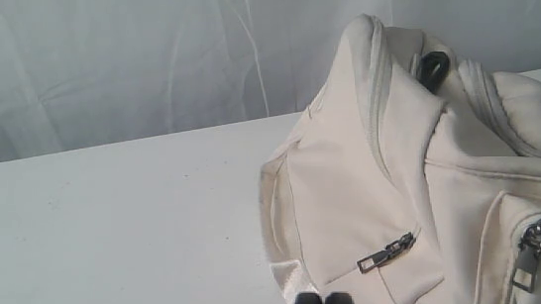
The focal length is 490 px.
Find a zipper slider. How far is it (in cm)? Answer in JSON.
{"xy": [392, 250], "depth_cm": 31.9}
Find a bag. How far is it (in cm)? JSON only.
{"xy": [491, 180], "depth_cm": 22.6}
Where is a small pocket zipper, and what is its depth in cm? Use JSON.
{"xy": [538, 234], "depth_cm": 20.7}
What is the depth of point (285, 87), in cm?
79.7
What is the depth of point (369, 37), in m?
0.328
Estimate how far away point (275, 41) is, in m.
0.759
